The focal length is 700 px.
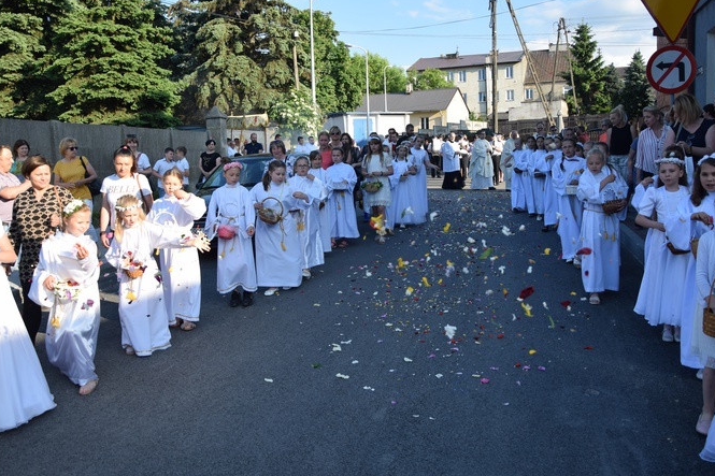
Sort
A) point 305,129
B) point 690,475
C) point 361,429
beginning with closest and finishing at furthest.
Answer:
point 690,475, point 361,429, point 305,129

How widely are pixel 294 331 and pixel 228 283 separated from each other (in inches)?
61.6

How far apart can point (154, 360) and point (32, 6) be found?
29.5 metres

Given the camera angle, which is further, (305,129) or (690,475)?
(305,129)

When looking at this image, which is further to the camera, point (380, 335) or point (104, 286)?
point (104, 286)

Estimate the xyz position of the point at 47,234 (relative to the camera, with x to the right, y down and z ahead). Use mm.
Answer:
(-2942, -30, 6699)

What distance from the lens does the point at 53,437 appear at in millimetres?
5021

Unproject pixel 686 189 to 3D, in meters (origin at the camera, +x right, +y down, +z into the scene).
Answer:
(3.13, -0.46, 6.65)

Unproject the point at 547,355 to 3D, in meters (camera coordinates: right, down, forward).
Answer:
(1.79, 1.10, 6.55)

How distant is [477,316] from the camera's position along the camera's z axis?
8.03m

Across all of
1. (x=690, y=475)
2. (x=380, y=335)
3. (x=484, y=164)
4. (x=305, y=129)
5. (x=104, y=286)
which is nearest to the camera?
(x=690, y=475)

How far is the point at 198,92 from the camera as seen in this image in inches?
1802

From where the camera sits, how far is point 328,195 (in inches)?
502

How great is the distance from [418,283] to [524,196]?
8773mm

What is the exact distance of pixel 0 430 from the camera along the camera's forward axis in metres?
5.08

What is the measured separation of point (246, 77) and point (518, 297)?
39.6 meters

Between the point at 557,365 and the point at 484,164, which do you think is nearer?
the point at 557,365

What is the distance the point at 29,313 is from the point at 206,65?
40911 millimetres

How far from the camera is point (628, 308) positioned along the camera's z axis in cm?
822

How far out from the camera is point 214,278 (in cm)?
1071

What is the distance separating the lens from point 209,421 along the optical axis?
5205 mm

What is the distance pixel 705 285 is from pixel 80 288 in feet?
15.9

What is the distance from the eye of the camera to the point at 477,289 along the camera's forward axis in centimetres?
938
